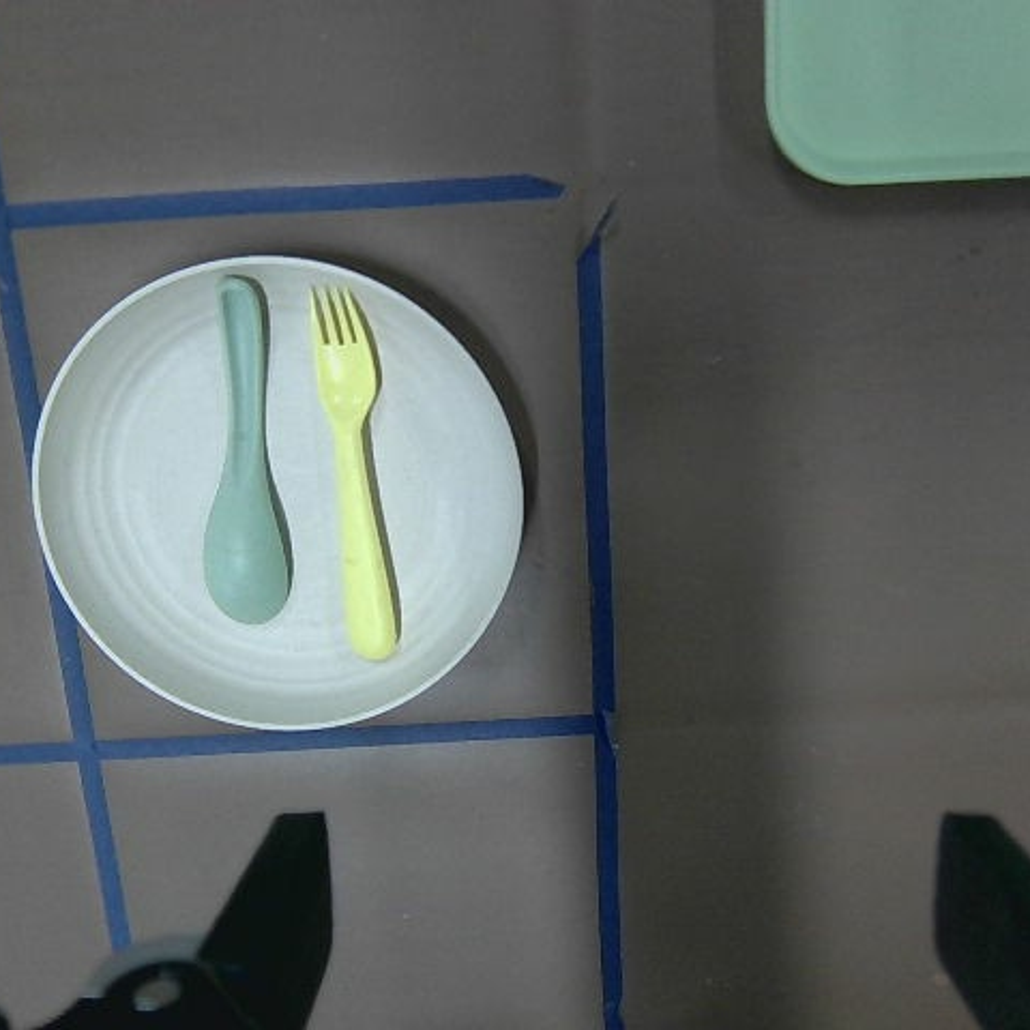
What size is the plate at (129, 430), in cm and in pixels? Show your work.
Actual size: about 20.1 cm
Edge pixels: (33, 493), (520, 493)
Size in the image = 520 - 33 = 487 px
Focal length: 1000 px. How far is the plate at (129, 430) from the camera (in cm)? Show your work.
Depth = focal length * actual size / size in the image = 1000 * 20.1 / 487 = 41.3 cm
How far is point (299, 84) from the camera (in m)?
0.393
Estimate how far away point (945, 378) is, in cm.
42.7
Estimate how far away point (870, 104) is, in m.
0.397
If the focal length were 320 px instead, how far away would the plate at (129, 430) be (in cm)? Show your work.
Depth = focal length * actual size / size in the image = 320 * 20.1 / 487 = 13.2 cm
